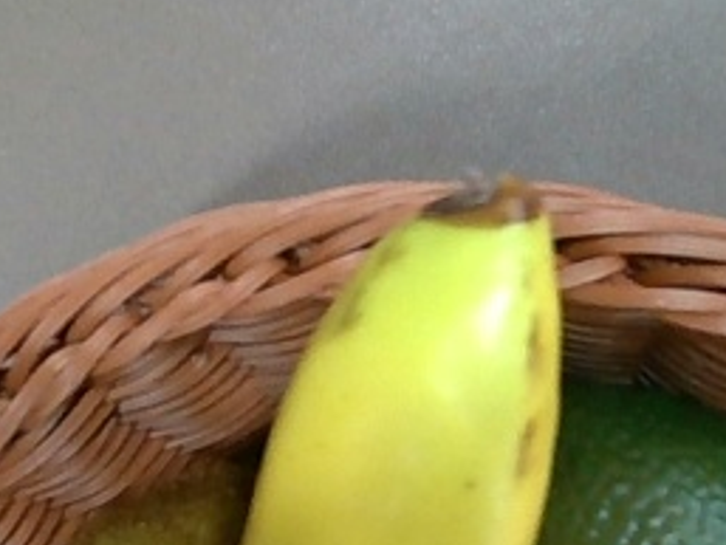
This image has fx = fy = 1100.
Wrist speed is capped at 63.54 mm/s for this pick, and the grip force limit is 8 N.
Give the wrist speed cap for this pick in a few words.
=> 63.54 mm/s
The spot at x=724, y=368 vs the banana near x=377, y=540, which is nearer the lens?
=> the banana near x=377, y=540
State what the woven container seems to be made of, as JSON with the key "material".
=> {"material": "wicker"}
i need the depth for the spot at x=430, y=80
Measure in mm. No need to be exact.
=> Its depth is about 217 mm.
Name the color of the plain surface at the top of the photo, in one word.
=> Gray
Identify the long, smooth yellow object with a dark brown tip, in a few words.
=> A banana
